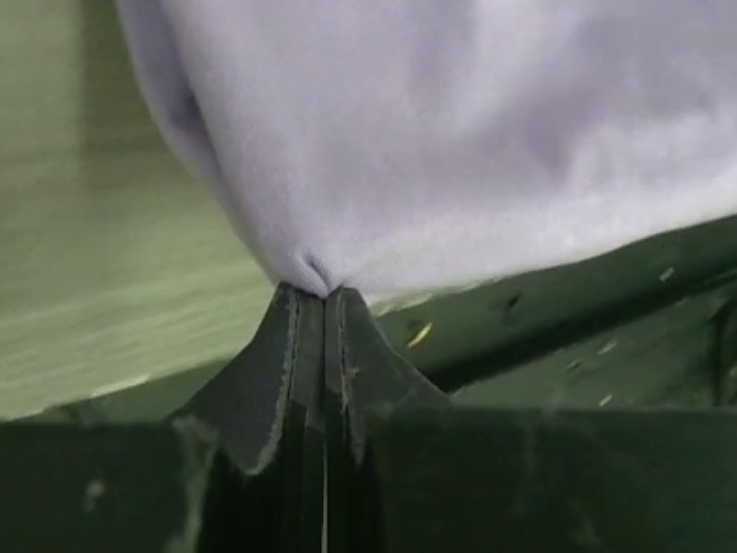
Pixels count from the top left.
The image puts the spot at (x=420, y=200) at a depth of 0.167 m.
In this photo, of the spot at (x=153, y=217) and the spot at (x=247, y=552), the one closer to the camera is the spot at (x=247, y=552).
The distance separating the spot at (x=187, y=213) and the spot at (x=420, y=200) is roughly 0.087 m.
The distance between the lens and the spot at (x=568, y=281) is 0.343 m.
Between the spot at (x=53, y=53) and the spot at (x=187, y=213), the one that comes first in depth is the spot at (x=53, y=53).
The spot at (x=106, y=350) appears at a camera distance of 0.217 m.
